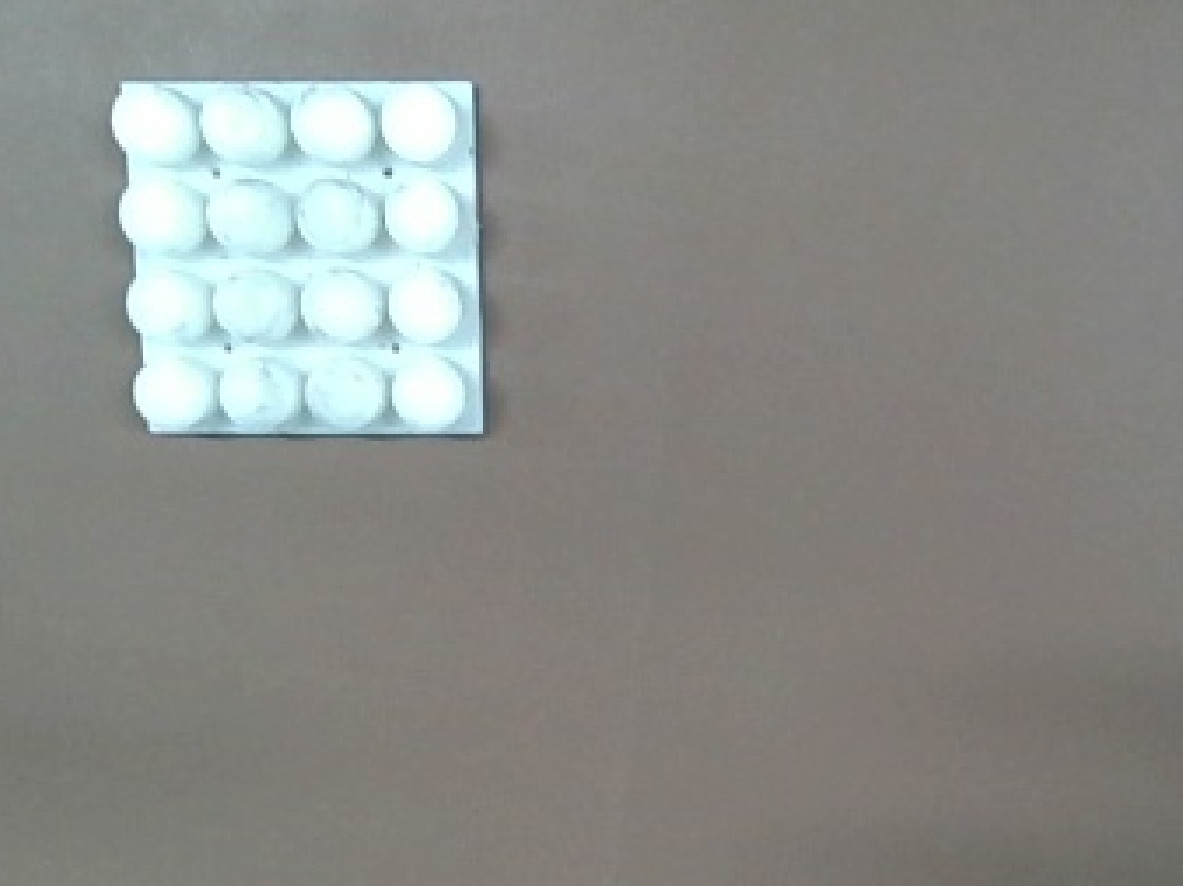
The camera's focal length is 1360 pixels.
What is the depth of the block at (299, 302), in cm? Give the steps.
Physical size ≈ 12.7 cm
Endpoints: (299, 82), (299, 435)
Size in the image = 435 - 82 = 353 px
Distance from the camera = focal length × physical size / size in the image = 1360 × 12.7 / 353 = 48.9 cm
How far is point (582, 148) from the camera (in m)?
0.49
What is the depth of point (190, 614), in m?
0.53
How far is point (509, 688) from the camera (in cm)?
53.5
